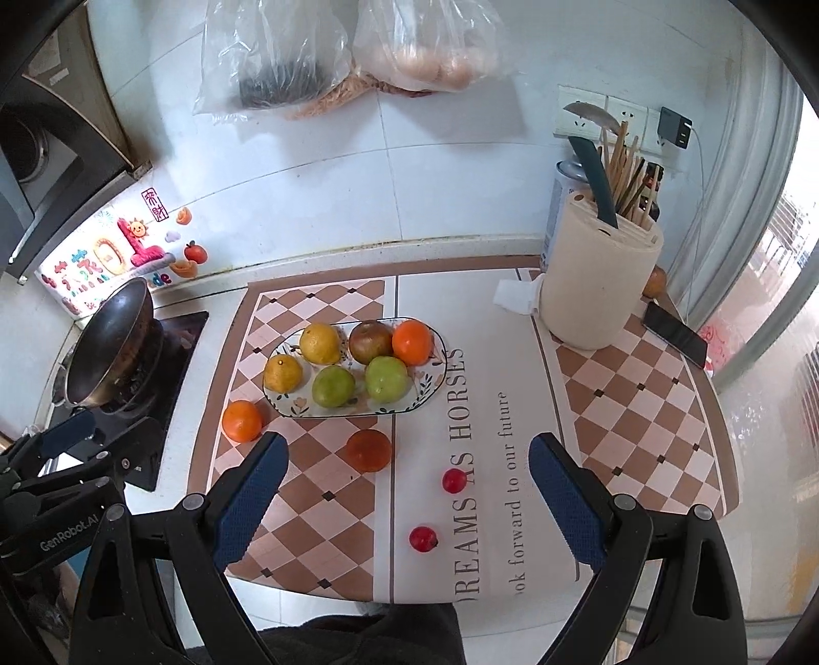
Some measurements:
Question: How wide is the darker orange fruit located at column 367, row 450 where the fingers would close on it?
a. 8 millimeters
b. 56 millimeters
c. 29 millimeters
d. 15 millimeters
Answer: b

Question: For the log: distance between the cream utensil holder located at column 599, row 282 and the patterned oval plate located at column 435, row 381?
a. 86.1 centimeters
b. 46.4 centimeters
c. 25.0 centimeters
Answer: c

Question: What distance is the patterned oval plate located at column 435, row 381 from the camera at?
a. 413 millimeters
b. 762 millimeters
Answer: a

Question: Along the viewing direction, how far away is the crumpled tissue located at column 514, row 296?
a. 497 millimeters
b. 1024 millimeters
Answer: a

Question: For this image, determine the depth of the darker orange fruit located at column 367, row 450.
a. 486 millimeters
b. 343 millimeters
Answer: b

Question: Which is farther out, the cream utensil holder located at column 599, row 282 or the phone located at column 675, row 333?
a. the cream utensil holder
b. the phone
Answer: b

